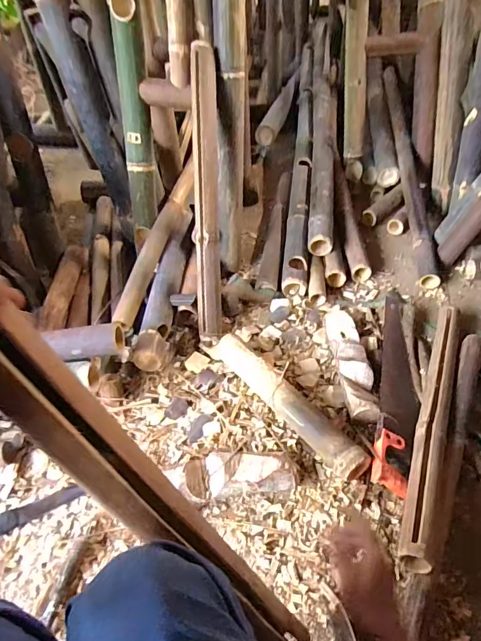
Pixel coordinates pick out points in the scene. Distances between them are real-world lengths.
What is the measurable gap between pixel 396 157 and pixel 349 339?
0.79 meters

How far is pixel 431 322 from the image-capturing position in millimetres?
1054

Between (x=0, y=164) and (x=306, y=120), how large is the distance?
101.8 cm

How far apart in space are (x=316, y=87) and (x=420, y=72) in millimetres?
470

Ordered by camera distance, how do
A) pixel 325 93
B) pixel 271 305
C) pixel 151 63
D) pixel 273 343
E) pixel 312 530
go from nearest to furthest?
pixel 312 530, pixel 273 343, pixel 271 305, pixel 151 63, pixel 325 93

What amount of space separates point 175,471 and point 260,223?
0.96 m

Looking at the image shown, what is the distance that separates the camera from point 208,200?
1022 millimetres

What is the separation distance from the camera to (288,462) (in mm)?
751

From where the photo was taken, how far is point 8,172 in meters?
1.14

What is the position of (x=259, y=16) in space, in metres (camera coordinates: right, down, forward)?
(0.102, -1.497, 2.340)

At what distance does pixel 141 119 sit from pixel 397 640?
1.13 m

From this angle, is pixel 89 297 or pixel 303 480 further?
pixel 89 297

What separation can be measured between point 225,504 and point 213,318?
43.9 centimetres

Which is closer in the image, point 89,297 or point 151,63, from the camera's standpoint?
point 89,297

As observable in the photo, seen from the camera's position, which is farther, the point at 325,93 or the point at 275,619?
the point at 325,93

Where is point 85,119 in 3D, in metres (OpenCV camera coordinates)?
(-0.368, -0.474, 1.123)

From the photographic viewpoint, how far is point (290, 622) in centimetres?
46.5

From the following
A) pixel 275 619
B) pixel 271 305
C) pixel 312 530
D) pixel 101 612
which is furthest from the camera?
pixel 271 305

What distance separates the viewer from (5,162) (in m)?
1.14

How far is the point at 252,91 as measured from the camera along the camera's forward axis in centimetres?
212.4

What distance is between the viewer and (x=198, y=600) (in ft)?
1.03

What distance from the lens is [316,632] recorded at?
60.2 cm

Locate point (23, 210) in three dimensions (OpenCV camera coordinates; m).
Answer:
(-0.545, -0.269, 1.159)
